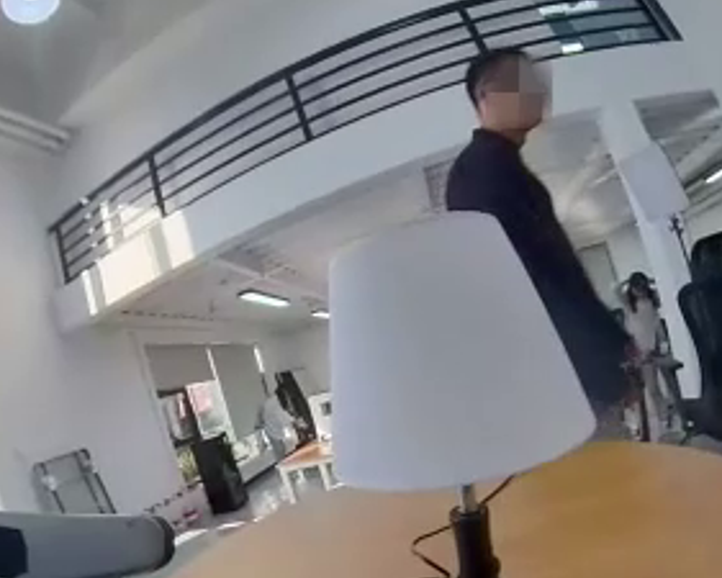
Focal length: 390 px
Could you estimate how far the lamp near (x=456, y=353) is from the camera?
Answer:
About 22.9 cm from the camera.
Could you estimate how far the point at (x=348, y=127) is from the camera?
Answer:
About 291.0 cm from the camera.
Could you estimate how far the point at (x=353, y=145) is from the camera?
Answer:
About 287.8 cm from the camera.
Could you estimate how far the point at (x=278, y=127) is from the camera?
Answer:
About 323.6 cm from the camera.
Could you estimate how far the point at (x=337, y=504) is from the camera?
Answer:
About 74.5 cm from the camera.
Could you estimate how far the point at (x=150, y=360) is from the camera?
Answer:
About 433.4 cm from the camera.
